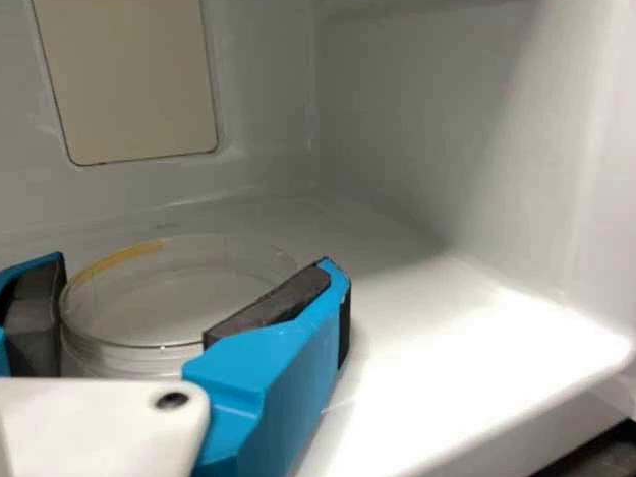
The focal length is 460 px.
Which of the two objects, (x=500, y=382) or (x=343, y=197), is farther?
(x=343, y=197)

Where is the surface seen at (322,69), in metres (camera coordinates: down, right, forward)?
(-0.126, 0.003, 0.342)

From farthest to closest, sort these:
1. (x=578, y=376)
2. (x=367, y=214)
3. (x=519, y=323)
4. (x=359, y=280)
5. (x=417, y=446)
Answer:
(x=367, y=214) > (x=359, y=280) > (x=519, y=323) > (x=578, y=376) > (x=417, y=446)

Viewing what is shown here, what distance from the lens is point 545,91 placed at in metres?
0.192

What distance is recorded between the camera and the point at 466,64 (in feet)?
0.750

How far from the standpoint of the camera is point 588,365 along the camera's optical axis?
17.5 cm

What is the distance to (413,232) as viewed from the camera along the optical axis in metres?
0.291

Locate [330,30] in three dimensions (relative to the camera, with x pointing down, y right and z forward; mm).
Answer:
(-147, 9, 323)

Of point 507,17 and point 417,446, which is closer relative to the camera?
point 417,446

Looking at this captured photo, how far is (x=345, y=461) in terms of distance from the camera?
0.458ft

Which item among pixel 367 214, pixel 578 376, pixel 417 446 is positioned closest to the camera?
pixel 417 446

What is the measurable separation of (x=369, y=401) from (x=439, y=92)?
17.0cm

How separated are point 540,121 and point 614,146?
0.034 meters

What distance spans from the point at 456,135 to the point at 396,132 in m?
0.052

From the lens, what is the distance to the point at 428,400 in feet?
0.528

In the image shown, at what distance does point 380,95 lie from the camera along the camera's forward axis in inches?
11.63

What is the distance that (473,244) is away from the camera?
25.0 cm

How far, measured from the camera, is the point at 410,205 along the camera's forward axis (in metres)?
0.293

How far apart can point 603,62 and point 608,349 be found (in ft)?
0.360

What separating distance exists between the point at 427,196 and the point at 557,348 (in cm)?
11.9

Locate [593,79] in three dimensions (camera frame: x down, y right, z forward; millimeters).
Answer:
(-60, 104, 173)

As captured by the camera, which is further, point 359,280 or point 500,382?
point 359,280

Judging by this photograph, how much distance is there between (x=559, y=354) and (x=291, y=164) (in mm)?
242
